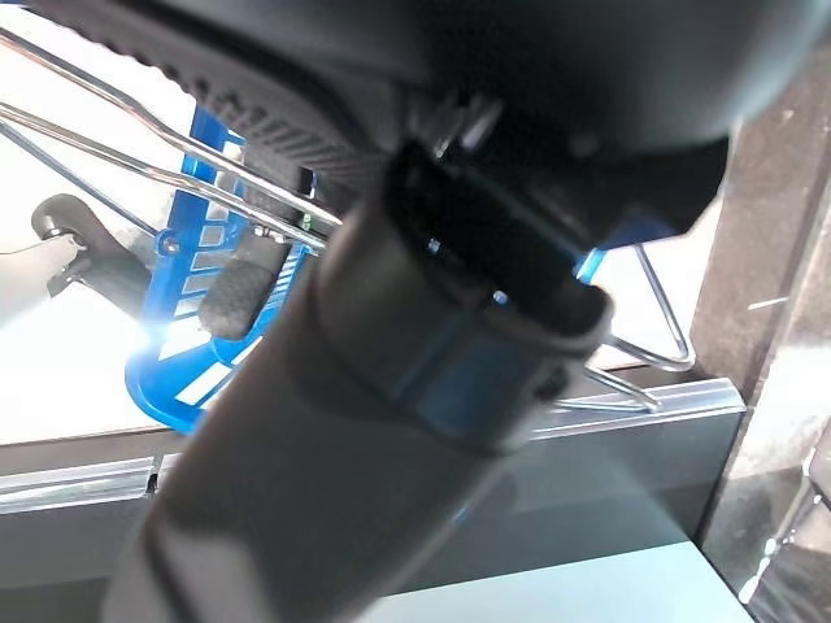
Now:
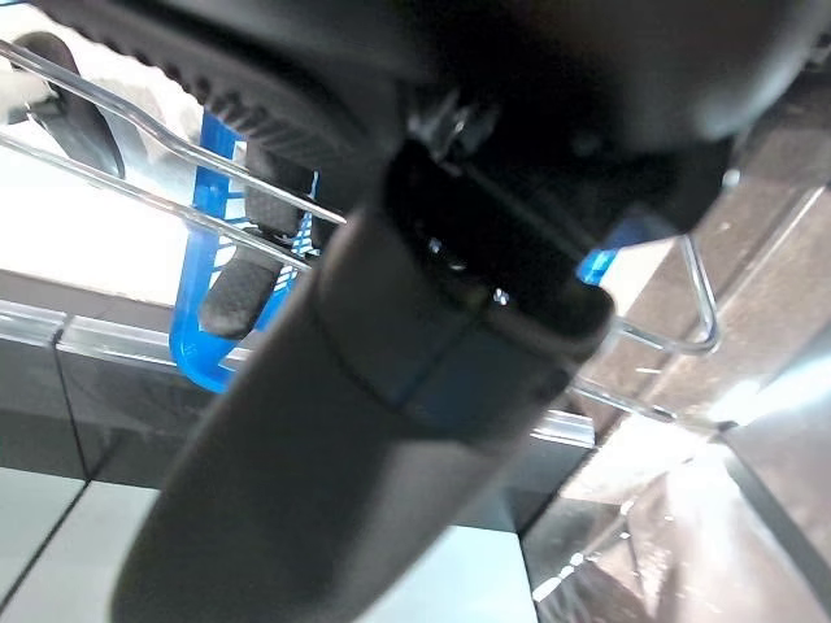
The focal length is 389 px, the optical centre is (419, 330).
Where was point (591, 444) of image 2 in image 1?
[741, 406]
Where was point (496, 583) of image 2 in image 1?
[694, 606]
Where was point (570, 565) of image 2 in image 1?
[766, 556]
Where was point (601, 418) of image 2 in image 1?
[739, 373]
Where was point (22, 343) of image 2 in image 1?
[123, 500]
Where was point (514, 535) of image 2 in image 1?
[689, 543]
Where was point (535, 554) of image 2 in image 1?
[721, 557]
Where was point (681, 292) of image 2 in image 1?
[772, 201]
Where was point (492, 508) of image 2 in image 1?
[653, 519]
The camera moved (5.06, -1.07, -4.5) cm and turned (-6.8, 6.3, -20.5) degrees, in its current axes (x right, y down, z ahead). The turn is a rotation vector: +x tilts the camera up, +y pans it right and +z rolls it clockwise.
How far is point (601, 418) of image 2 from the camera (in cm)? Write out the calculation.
Match in image 1: (739, 373)
Lens distortion: small
Without the rotation = (739, 373) rotated by (6.8, -6.3, 20.5) degrees = (645, 418)
Shift in x = 645 - 601 = 44 px
Pixels from centre = 645 - 419 = 226 px
Depth = (focal length × move right - pixels from centre × move ahead) / shift = (389 × 5.06 - 226 × (-4.5)) / 44 = (1968.34 - (-1017)) / 44 = 2985.34 / 44 = 67.8 cm
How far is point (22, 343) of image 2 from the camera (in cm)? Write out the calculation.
Match in image 1: (123, 500)
Lens distortion: small
Without the rotation = (123, 500) rotated by (6.8, -6.3, 20.5) degrees = (22, 335)
Shift in y = 335 - 343 = -8 px, too small to triangulate
Depth ≈ 49.1 cm
